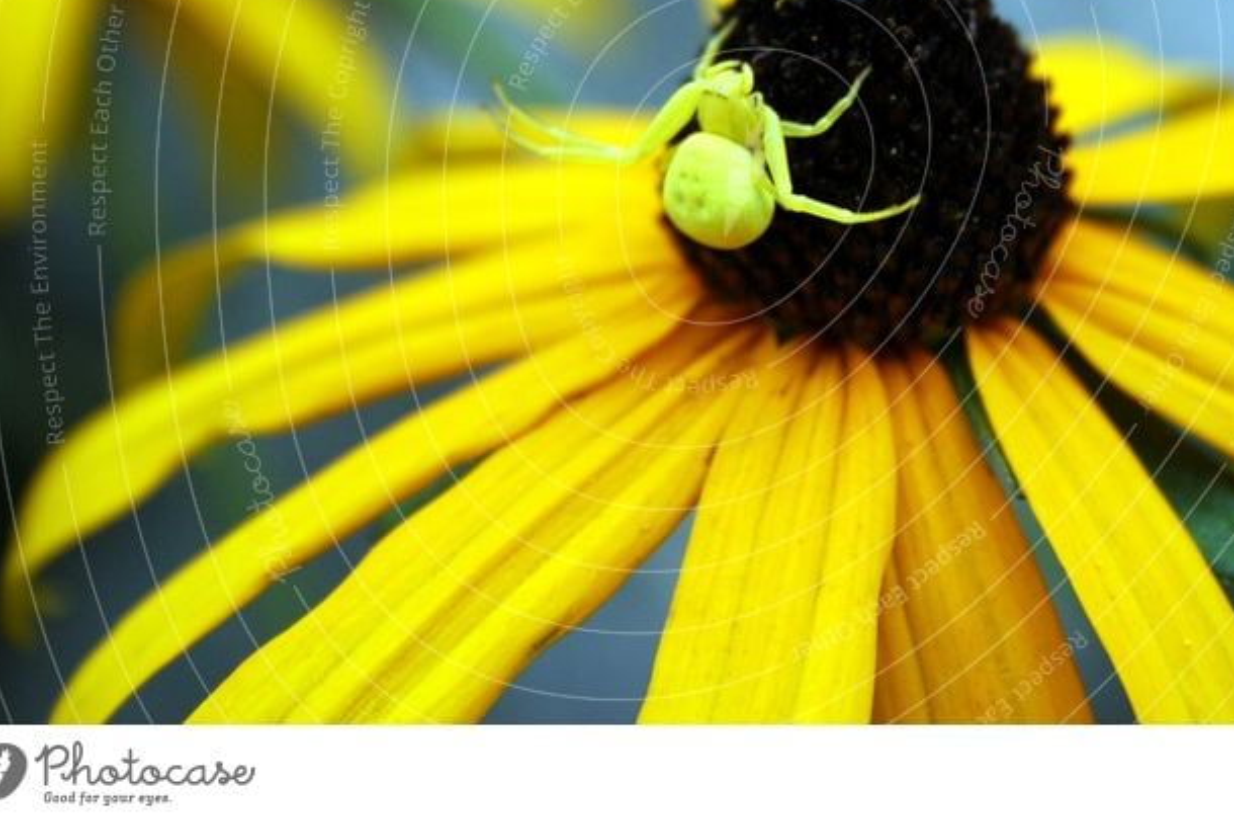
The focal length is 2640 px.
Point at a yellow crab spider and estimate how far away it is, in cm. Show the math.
Location: (715, 156)
Endpoints: (508, 116), (917, 197)
Size in the image = sqrt((917 - 508)^2 + (197 - 116)^2) = 417 px
Real size: about 1.6 cm
Distance from the camera = focal length * real size / size in the image = 2640 * 1.6 / 417 = 10.1 cm
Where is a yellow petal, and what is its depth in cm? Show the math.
Location: (308, 383)
Endpoints: (23, 505), (690, 280)
Size in the image = sqrt((690 - 23)^2 + (505 - 280)^2) = 704 px
Real size: about 2.9 cm
Distance from the camera = focal length * real size / size in the image = 2640 * 2.9 / 704 = 10.9 cm
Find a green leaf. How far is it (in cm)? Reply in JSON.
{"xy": [1224, 511], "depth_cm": 10.0}
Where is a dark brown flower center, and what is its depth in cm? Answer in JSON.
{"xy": [893, 140], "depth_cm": 10.1}
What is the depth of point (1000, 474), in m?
0.10
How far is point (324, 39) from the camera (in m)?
0.12
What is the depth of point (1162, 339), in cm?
10.4
